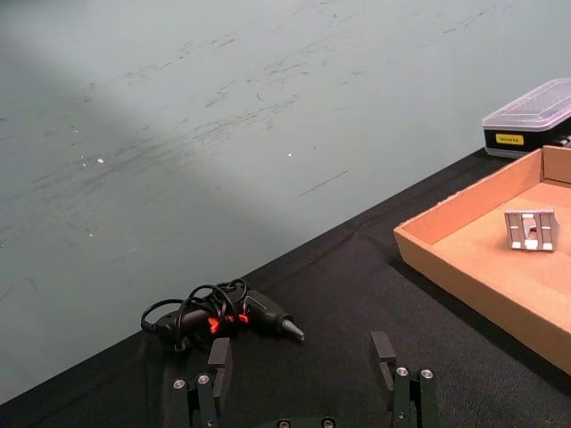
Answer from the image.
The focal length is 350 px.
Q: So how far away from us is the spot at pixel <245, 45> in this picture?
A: about 24.4in
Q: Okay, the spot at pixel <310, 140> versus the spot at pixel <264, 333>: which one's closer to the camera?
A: the spot at pixel <264, 333>
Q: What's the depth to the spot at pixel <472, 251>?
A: about 13.1in
